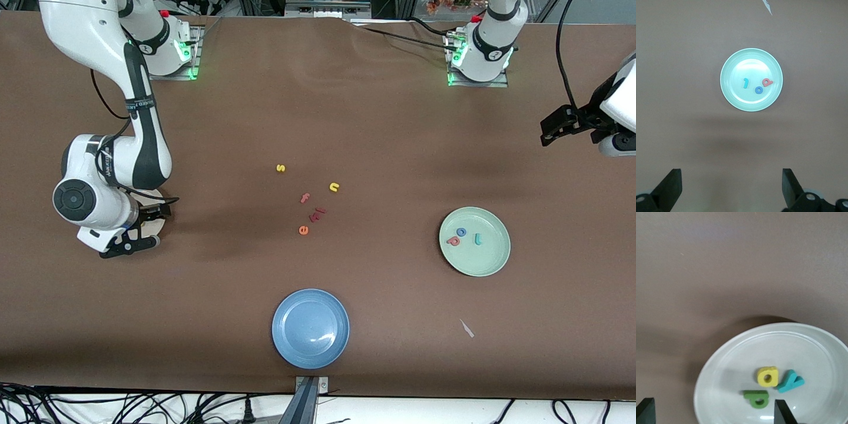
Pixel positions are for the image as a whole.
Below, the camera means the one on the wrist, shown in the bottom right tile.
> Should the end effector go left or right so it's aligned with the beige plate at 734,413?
right
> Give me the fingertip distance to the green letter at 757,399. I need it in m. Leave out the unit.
0.107
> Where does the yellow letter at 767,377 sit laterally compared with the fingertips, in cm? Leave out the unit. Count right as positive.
+5.9
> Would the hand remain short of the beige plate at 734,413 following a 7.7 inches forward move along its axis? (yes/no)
No
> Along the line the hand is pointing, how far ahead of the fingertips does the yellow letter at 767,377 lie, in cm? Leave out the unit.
8.9
